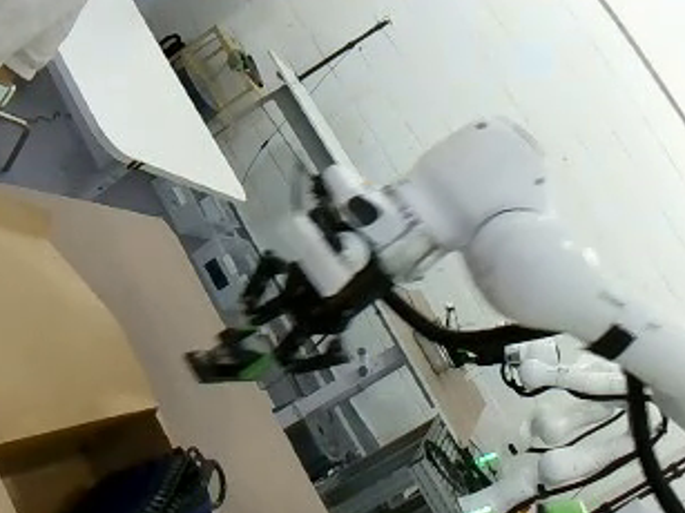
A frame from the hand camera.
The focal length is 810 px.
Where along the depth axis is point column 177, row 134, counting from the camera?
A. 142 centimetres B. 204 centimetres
A
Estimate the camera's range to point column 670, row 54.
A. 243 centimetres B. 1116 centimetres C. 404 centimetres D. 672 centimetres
C
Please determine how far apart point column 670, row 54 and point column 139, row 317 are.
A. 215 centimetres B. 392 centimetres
B
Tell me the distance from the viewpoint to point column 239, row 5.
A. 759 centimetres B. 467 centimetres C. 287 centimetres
B
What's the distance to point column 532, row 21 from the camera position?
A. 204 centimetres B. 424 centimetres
B
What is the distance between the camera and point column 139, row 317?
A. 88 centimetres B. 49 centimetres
A
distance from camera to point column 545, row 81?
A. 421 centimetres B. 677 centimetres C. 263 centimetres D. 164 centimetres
A
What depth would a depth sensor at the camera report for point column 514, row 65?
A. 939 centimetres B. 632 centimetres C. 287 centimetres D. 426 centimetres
D
